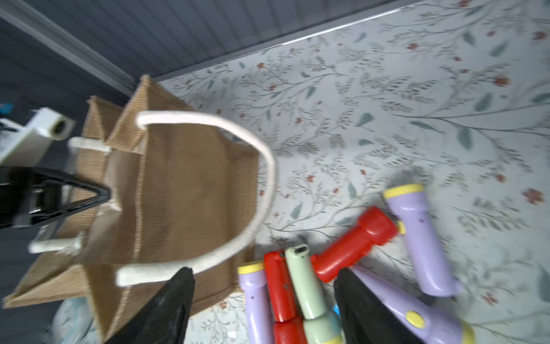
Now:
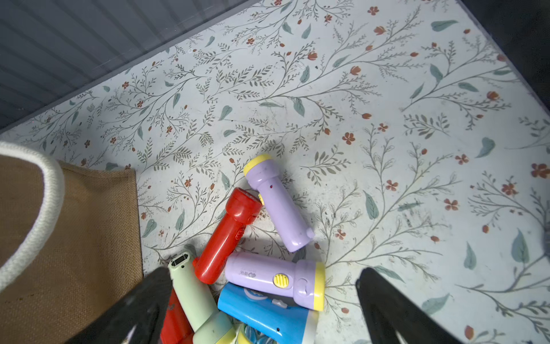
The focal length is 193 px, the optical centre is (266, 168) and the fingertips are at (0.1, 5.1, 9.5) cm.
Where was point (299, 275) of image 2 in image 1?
[441, 325]
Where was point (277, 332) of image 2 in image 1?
out of view
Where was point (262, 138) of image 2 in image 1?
[405, 159]
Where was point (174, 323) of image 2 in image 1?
[285, 301]
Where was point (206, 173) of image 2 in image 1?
[331, 176]
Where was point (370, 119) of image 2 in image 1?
out of view
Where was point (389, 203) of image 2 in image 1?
out of view
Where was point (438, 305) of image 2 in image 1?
out of view
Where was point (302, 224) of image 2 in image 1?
[449, 272]
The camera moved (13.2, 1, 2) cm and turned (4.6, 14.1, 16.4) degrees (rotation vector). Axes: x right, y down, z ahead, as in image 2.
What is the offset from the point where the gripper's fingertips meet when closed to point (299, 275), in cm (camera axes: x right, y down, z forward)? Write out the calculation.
Same point in image 1: (441, 325)
Lens distortion: small
With the camera's turn undone = (441, 325) rotated by (-4.6, -14.1, -16.4) degrees = (407, 276)
Shift in x = 407 − 299 = 108 px
Pixels from centre = 407 − 266 = 141 px
Depth = (focal length × move right − pixels from centre × move ahead) ÷ shift = (193 × 13.2 − 141 × 2) ÷ 108 = (2547.6 − 282) ÷ 108 = 2265.6 ÷ 108 = 21.0 cm
Right of the camera ≈ 3.6 cm
Down from the camera ≈ 10.9 cm
Offset = (right, down, depth) − fingertips = (3.6, 10.9, 21.0) − (0.1, 5.1, 9.5) = (3.5, 5.8, 11.5) cm
Between the fingers? no
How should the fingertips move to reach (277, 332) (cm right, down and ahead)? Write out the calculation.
Same point in image 1: out of view, so can't triangulate
Depth by eye ≈ 20.6 cm
Right of the camera ≈ 1.1 cm
Down from the camera ≈ 16.3 cm
Offset = (right, down, depth) − fingertips = (1.1, 16.3, 20.6) − (0.1, 5.1, 9.5) = (1.0, 11.2, 11.1) cm
Between the fingers? no
